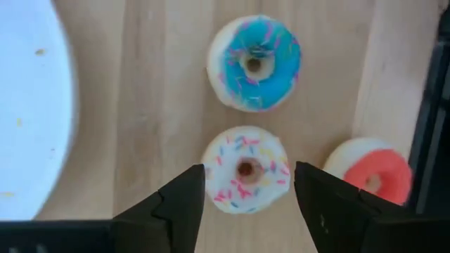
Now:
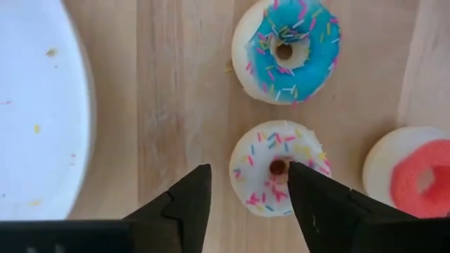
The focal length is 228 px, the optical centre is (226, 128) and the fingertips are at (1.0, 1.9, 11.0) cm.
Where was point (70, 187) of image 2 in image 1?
[47, 179]
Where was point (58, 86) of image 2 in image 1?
[44, 83]
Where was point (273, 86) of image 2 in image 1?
[240, 94]
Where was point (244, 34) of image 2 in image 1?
[217, 48]
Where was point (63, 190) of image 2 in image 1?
[39, 182]
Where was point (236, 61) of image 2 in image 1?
[210, 70]
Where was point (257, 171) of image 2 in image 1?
[225, 170]
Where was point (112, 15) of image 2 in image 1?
[101, 20]
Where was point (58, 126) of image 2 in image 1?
[40, 121]
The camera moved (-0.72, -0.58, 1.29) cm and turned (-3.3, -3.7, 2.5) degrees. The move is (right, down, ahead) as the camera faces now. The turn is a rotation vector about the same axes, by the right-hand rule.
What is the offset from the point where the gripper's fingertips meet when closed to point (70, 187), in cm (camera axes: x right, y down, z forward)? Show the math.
In image 1: (47, 179)
Lens distortion: small
With the camera's turn undone = (47, 179) rotated by (3.3, 3.7, -2.5) degrees = (73, 170)
Parallax in y = 170 - 187 = -17 px
Pixels from centre = 170 - 128 = 42 px
Depth = (focal length * move down - pixels from centre * move ahead) / parallax = (228 * (-0.58) - 42 * 1.29) / (-17) = (-132.24 - 54.18) / (-17) = -186.42 / (-17) = 11.0 cm
Right of the camera = (x - centre x) * depth / focal length = (70 - 226) * 11.0 / 228 = -7.5 cm
Down from the camera = (y - centre y) * depth / focal length = (187 - 128) * 11.0 / 228 = 2.8 cm
From the fingertips = (right, down, depth) - fingertips = (-7.5, 2.8, 11.0) - (1.0, 1.9, 11.0) = (-8.5, 0.9, 0.0) cm
Between the fingers? no
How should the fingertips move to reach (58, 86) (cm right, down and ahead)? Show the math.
In image 1: (44, 83)
Lens distortion: small
With the camera's turn undone = (44, 83) rotated by (3.3, 3.7, -2.5) degrees = (63, 79)
Parallax in y = 79 - 86 = -7 px, too small to triangulate
Estimated depth ~ 10.8 cm
Right of the camera = (x - centre x) * depth / focal length = (58 - 226) * 10.8 / 228 = -8.0 cm
Down from the camera = (y - centre y) * depth / focal length = (86 - 128) * 10.8 / 228 = -2.0 cm
From the fingertips = (right, down, depth) - fingertips = (-8.0, -2.0, 10.8) - (1.0, 1.9, 11.0) = (-9.0, -3.9, -0.2) cm
Between the fingers? no
